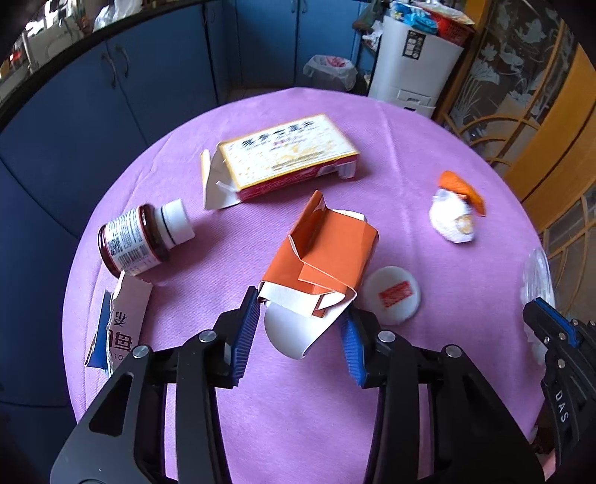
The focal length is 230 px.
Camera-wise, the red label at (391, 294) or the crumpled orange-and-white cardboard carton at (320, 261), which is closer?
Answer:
The crumpled orange-and-white cardboard carton.
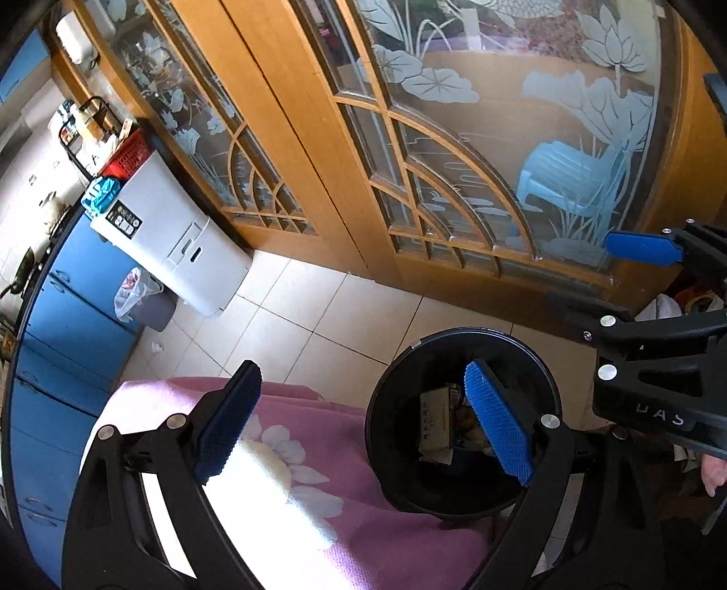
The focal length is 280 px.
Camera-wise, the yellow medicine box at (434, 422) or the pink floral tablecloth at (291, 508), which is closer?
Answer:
The pink floral tablecloth.
